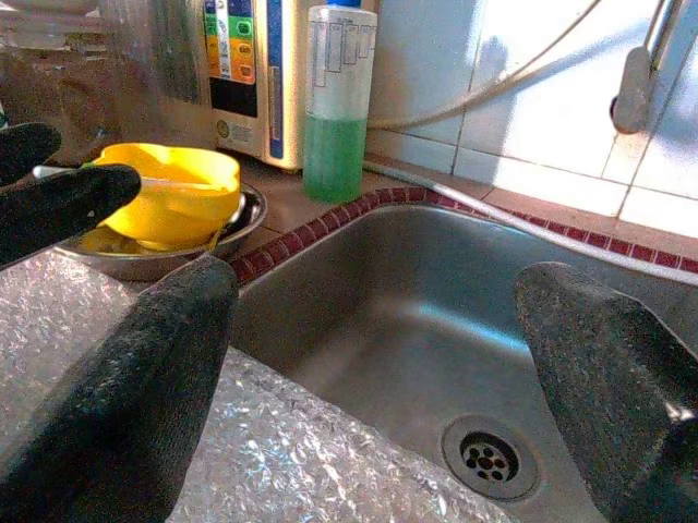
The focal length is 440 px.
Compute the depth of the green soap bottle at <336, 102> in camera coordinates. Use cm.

It's roughly 39.3 cm from the lens.

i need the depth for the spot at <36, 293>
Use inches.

Somewhere near 9.8 in.

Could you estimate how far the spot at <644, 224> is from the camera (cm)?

It's roughly 45.3 cm from the lens.

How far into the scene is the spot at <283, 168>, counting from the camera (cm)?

46.3 cm.

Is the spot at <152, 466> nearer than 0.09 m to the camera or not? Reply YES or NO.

YES.

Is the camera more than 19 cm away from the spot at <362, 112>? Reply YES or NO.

YES.

